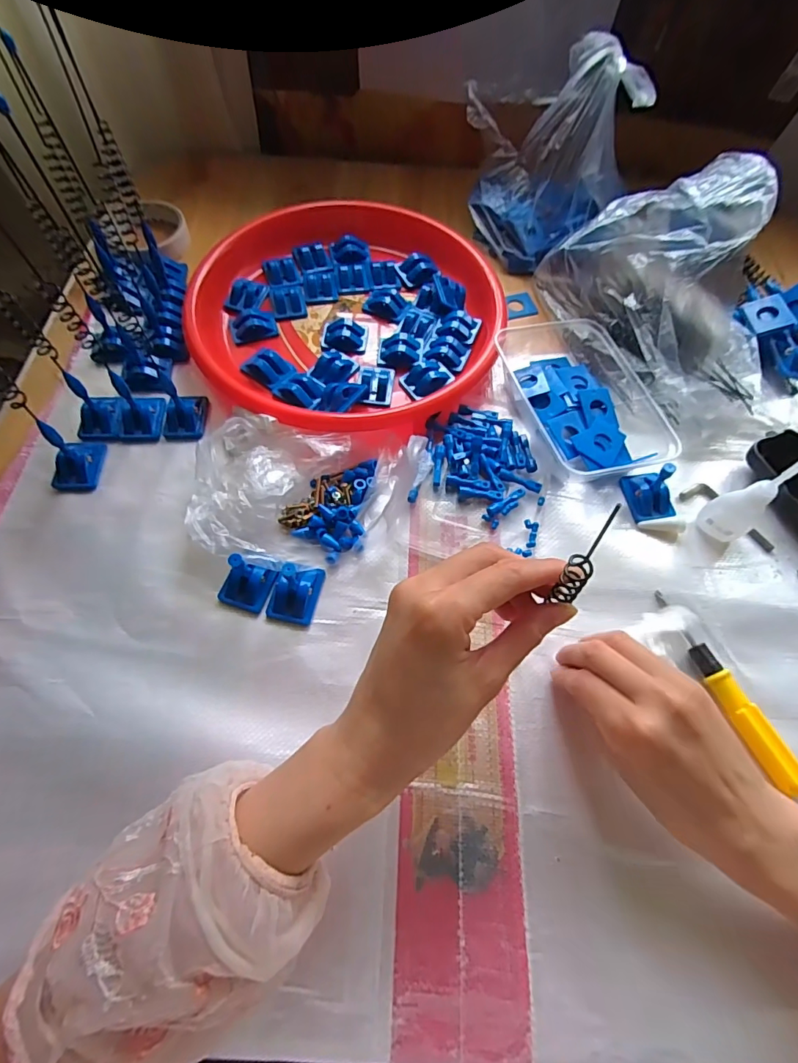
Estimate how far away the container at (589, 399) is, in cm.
43.0
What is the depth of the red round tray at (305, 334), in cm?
46.0
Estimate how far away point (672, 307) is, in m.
0.357
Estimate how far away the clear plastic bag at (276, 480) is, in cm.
37.6
